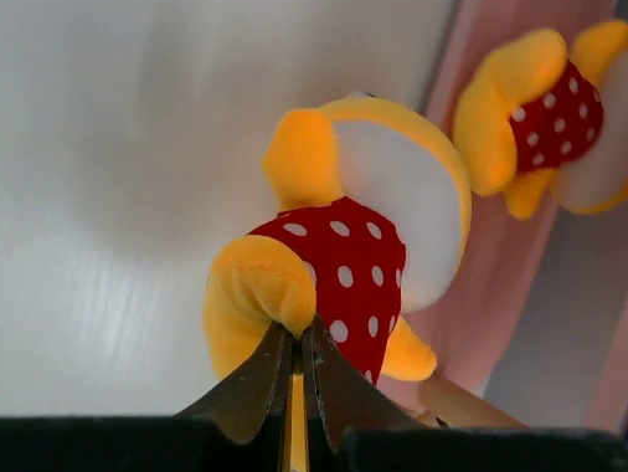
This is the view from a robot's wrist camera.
<question>Depth reading at the spot at (148, 164) in inches? Return JSON.</question>
<answer>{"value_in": 10.4}</answer>
<question>What distance is the spot at (488, 140) from the camera at in inches? Return JSON.</question>
<answer>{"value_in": 11.9}</answer>
<question>Is the spot at (197, 242) more than 20 inches from where the picture was taken? Return JSON.</question>
<answer>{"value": false}</answer>
<question>what's the real distance the spot at (241, 347) to the spot at (148, 164)
Give it in inches. Return JSON.</question>
<answer>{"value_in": 6.1}</answer>
